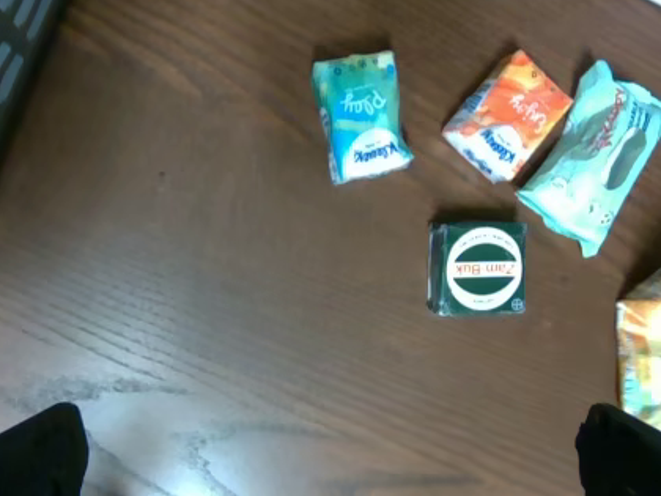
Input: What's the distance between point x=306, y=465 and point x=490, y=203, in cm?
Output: About 22.6 centimeters.
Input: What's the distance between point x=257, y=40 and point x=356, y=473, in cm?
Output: About 30.3 centimeters.
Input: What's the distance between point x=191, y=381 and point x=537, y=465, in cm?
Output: About 26.7 centimeters.
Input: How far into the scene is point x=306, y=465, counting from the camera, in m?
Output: About 0.353 meters.
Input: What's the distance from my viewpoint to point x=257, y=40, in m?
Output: About 0.332 meters.
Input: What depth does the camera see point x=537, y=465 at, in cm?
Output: About 38.7 centimeters.
